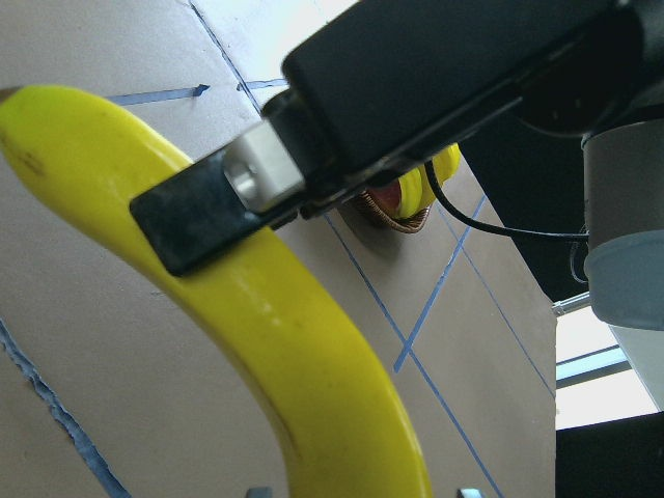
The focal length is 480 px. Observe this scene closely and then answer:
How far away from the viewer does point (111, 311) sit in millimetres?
341

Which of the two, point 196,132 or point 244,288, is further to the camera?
point 196,132

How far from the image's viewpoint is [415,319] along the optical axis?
68.9cm

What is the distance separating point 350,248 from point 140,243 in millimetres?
521

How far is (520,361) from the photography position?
0.951 m

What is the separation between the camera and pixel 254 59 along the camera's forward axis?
652 mm

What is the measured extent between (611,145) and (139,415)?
0.335m

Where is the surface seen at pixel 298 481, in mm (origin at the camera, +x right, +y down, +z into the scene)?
(-8, 55, 114)

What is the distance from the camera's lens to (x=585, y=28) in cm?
10.0

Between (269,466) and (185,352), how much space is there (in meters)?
0.114

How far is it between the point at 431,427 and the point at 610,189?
417 mm

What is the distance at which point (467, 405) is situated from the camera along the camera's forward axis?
27.55 inches

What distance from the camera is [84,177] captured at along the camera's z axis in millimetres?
117

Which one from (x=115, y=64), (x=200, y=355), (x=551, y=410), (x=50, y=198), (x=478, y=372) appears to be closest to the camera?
(x=50, y=198)

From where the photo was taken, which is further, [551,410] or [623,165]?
[551,410]

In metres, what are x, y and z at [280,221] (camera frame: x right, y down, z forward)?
(-0.014, -0.008, 0.131)

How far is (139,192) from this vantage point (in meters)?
0.117

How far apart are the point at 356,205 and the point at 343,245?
83 millimetres

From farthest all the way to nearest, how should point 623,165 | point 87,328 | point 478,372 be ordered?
point 478,372 → point 87,328 → point 623,165

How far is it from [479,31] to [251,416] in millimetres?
360

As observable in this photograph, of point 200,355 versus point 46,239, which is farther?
point 200,355

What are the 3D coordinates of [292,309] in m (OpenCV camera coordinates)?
(-0.010, 0.014, 0.116)

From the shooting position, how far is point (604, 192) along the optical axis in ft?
0.884
